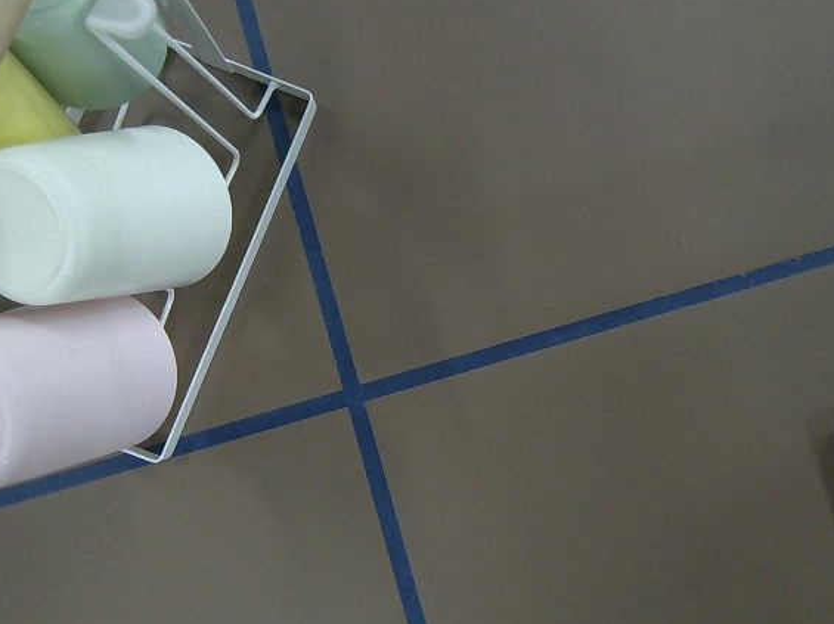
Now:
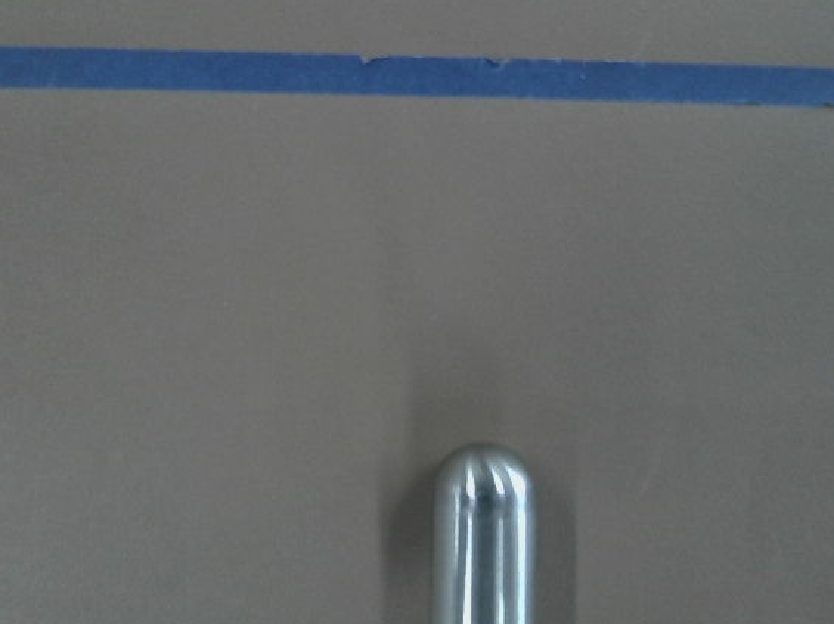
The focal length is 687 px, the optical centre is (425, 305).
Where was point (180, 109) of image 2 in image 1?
[674, 318]
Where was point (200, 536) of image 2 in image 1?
[740, 496]
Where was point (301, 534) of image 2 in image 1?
[783, 483]
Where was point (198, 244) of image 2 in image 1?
[699, 370]
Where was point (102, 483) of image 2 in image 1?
[691, 484]
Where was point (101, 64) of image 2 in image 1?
[637, 309]
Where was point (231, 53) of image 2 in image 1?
[686, 289]
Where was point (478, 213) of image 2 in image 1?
[809, 321]
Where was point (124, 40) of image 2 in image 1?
[643, 297]
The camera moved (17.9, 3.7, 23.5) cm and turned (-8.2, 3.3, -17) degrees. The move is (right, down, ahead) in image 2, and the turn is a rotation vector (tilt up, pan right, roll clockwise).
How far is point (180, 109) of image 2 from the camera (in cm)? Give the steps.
In image 1: (674, 318)
Lens distortion: small
With the camera's turn undone = (674, 318) rotated by (8.2, -3.3, 17) degrees = (631, 287)
Shift in x = 631 - 180 = 451 px
Pixels from centre = 631 - 425 = 206 px
Depth = (focal length * move right - pixels from centre * move ahead) / shift = (687 * 17.9 - 206 * 23.5) / 451 = (12297.3 - 4841) / 451 = 7456.3 / 451 = 16.5 cm
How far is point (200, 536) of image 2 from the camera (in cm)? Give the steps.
In image 1: (740, 496)
Lens distortion: small
With the camera's turn undone = (740, 496) rotated by (8.2, -3.3, 17) degrees = (632, 464)
Shift in x = 632 - 200 = 432 px
Pixels from centre = 632 - 425 = 207 px
Depth = (focal length * move right - pixels from centre * move ahead) / shift = (687 * 17.9 - 207 * 23.5) / 432 = (12297.3 - 4864.5) / 432 = 7432.8 / 432 = 17.2 cm
